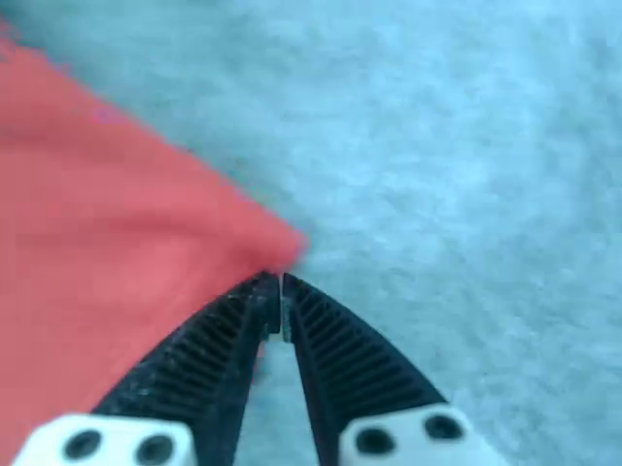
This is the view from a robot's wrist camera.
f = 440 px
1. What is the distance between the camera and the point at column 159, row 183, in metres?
0.121 m
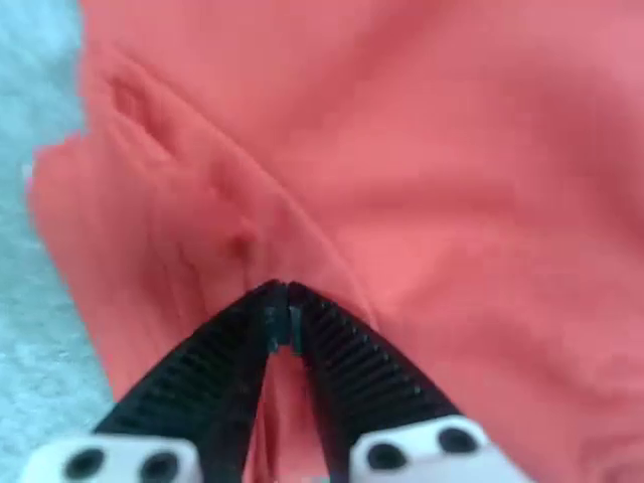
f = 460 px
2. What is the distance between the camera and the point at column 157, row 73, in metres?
0.104 m
